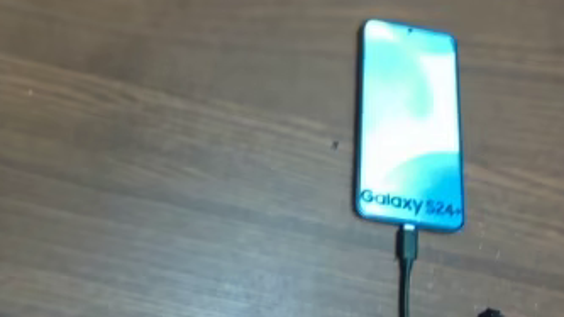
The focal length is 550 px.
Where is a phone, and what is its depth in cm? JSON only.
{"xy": [410, 192], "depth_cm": 36.6}
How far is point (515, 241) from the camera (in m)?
0.373
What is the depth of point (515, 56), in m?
0.436
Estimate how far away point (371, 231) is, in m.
0.360
